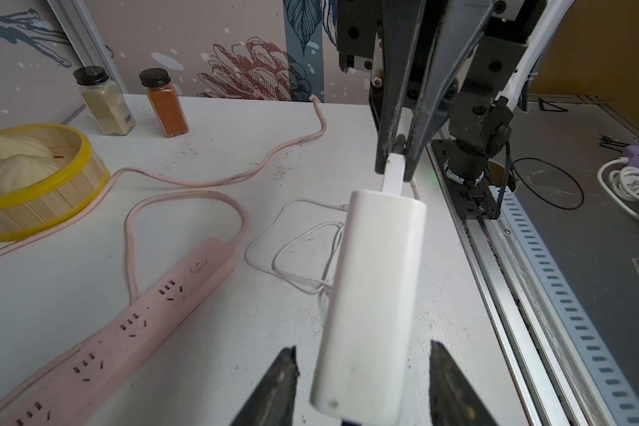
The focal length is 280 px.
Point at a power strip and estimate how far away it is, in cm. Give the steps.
Position in the image: (89, 377)
Endpoints: (93, 336), (128, 375)
Size in pixels = √((128 − 93)² + (375 − 336)²) = 52 px
Real size ≈ 5.0 cm
Distance = focal length × real size ÷ size in pixels = 280 × 5.0 ÷ 52 = 26.9 cm
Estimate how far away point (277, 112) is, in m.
0.631
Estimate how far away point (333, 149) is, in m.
0.560
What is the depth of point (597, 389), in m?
0.309
